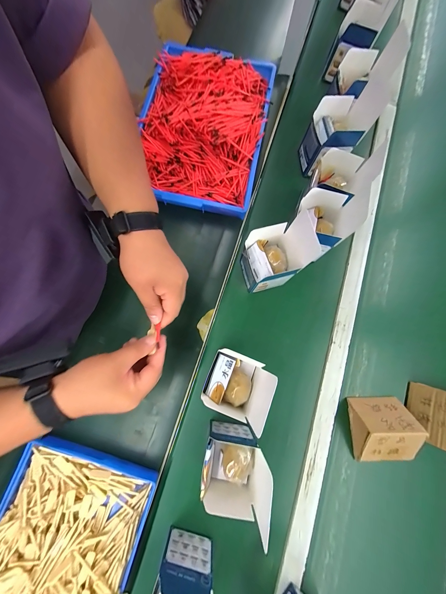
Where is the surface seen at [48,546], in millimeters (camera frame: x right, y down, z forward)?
(-281, 402, 372)

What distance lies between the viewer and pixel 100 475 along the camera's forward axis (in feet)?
1.321

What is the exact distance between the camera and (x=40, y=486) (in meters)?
0.387

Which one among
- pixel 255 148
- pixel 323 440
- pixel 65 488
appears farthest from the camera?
pixel 255 148

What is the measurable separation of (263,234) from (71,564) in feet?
2.054

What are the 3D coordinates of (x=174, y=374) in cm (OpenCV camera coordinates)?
(-9.9, 15.8, 47.1)

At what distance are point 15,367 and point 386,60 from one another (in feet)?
2.889

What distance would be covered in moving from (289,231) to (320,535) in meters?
0.567

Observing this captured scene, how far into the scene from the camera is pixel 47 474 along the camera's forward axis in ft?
1.293

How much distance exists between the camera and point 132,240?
0.939 feet

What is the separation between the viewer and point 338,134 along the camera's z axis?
47.6 centimetres

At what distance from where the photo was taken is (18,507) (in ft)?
1.229

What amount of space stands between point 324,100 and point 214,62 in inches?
10.42

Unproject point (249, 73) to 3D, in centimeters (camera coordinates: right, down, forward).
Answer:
(6.4, -54.8, 56.5)

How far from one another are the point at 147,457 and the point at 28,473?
0.192 m

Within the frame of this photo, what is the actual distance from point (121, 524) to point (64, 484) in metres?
0.120

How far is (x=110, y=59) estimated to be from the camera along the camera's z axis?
0.267 metres

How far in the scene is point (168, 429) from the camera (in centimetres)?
44.8

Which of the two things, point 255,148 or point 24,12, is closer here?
point 24,12

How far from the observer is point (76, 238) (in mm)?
296

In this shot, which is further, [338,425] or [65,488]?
[338,425]

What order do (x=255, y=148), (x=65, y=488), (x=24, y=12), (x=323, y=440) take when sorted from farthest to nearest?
(x=255, y=148)
(x=323, y=440)
(x=65, y=488)
(x=24, y=12)
